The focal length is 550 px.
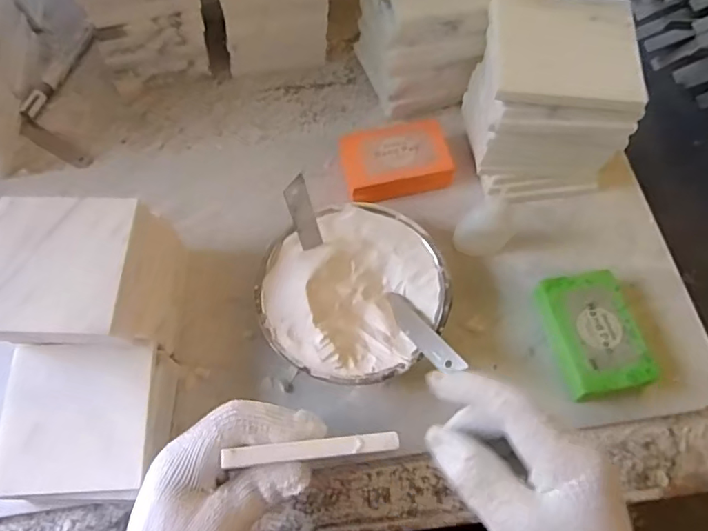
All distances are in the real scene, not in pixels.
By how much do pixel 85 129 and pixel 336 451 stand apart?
442 mm

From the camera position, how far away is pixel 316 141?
0.553 meters

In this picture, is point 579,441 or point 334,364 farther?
point 334,364

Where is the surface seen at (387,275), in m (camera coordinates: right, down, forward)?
(0.027, 0.008, 0.455)

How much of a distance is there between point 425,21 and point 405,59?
36 mm

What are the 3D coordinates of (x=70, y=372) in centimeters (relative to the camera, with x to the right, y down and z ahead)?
(-20.1, 7.6, 38.3)

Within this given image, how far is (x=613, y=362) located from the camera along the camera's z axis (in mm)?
418

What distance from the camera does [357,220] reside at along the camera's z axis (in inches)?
18.23

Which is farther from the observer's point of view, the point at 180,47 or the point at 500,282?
the point at 180,47

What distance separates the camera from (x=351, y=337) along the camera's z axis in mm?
420

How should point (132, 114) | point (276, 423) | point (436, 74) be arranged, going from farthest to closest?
point (132, 114) > point (436, 74) > point (276, 423)

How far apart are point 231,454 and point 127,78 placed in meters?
0.445

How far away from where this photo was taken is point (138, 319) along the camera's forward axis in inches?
15.03

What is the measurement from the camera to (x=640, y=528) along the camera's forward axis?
1187 millimetres

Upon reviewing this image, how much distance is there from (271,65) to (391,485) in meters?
0.427

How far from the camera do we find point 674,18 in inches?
59.54

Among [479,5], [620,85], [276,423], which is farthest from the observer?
[479,5]

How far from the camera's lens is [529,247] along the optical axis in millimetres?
492

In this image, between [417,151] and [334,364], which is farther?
[417,151]

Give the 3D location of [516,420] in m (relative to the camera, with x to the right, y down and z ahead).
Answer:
(0.083, 0.079, 0.286)

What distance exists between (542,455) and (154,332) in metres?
0.274

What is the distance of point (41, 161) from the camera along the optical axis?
54.5 centimetres

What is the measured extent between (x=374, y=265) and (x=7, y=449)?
0.292m
